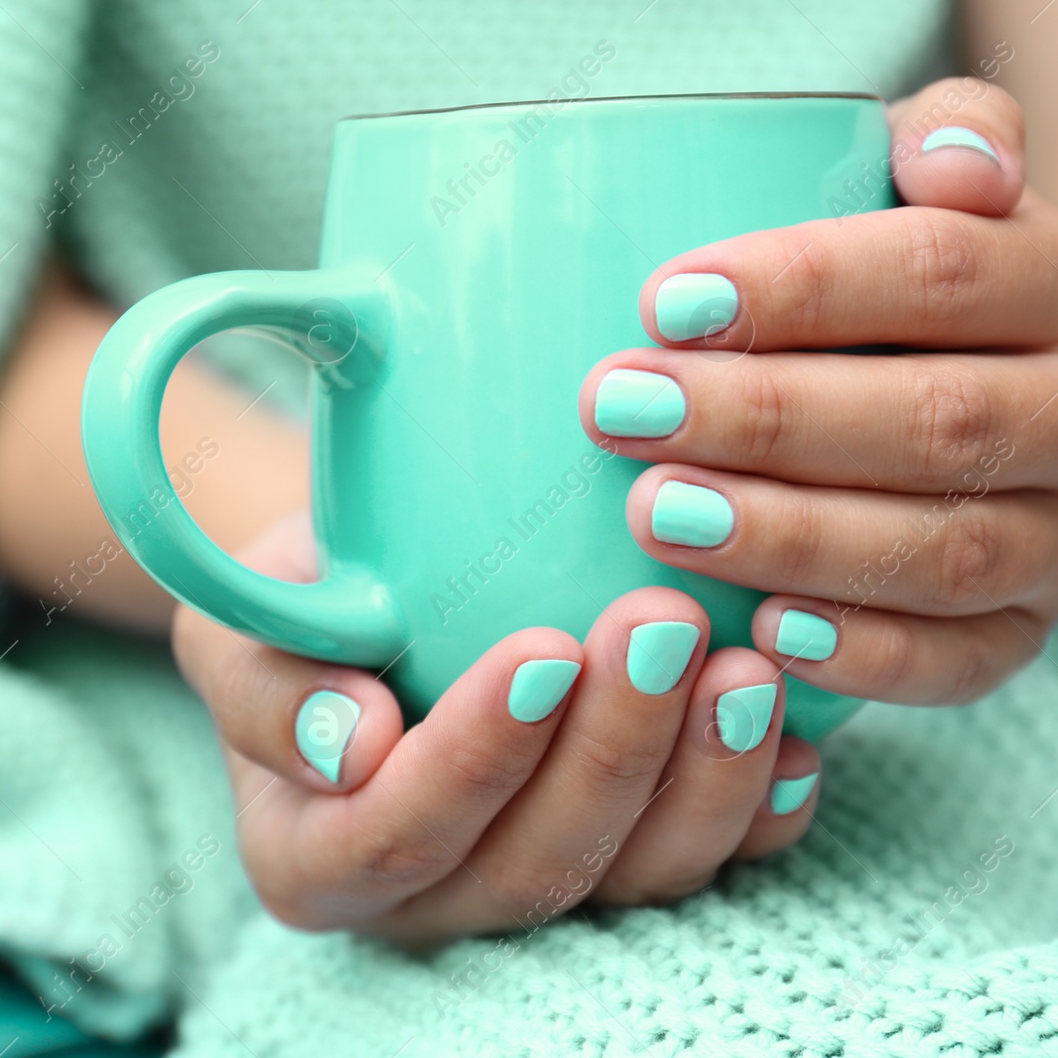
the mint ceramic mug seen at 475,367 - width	5.2 inches
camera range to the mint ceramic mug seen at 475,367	9.1 inches
